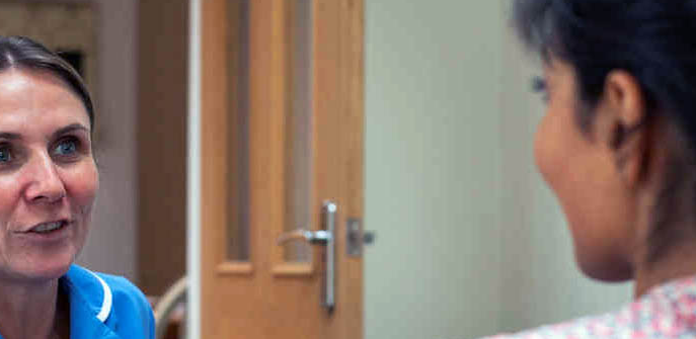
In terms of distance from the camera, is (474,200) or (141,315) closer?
(141,315)

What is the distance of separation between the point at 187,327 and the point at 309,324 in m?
0.89

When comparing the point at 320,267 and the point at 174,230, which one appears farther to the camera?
the point at 174,230

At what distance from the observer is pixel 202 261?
3213mm

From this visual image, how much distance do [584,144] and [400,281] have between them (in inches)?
122

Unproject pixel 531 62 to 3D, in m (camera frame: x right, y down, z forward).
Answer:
(0.11, -0.07, 0.73)

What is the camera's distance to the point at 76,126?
4.42 feet

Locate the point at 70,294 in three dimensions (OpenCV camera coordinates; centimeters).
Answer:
(-34, 16, 145)

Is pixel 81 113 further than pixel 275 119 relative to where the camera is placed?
No

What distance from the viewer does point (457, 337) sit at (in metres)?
3.80

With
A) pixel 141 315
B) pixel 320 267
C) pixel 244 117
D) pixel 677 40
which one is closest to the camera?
pixel 677 40

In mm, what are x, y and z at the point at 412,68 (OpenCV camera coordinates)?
(204, -320, 3744)

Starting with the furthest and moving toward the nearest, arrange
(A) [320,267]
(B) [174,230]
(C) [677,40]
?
1. (B) [174,230]
2. (A) [320,267]
3. (C) [677,40]

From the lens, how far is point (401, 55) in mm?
3731

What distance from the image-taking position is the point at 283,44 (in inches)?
112

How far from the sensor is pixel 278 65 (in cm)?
284

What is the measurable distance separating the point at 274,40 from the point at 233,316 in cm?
73

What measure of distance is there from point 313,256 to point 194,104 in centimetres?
86

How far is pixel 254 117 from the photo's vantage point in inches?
117

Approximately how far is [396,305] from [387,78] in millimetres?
711

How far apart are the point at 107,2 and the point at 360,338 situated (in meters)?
3.69

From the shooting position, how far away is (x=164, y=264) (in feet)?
19.7

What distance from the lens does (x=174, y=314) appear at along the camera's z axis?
4969 mm
